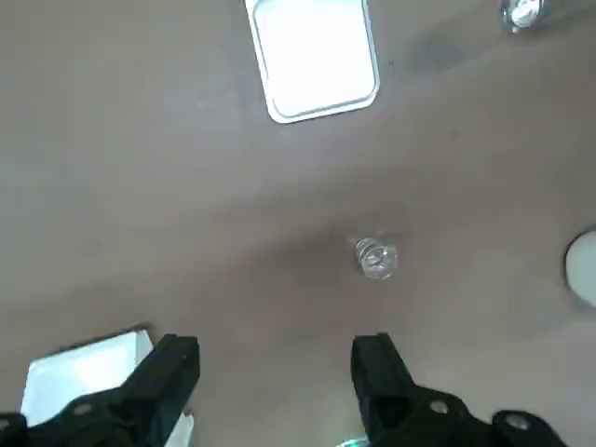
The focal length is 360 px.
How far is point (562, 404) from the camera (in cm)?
66.5
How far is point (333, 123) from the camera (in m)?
0.51
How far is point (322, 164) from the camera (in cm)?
52.1
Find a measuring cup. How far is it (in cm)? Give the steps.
Pixel: (375, 258)
Edge pixels: (357, 258), (398, 258)
Apparent span = 398 − 357 = 41 px
Physical span ≈ 6.6 cm
Depth = focal length × physical span / apparent span = 360 × 6.6 / 41 = 58.0 cm
